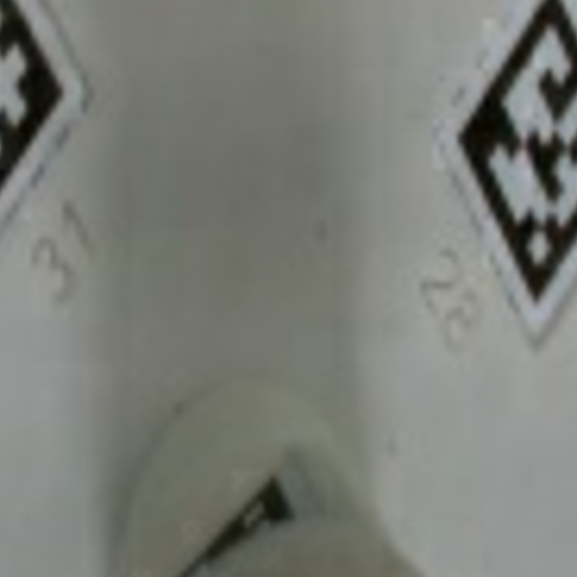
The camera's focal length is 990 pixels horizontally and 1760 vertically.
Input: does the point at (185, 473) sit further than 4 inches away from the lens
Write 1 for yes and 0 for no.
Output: 1
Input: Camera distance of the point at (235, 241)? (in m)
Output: about 0.151 metres
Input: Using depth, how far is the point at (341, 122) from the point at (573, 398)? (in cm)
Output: about 4.5 centimetres
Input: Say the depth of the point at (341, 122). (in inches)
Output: about 6.0 inches
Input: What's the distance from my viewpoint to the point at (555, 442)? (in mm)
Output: about 159 millimetres
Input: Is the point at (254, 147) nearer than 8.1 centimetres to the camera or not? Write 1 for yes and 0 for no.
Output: 0
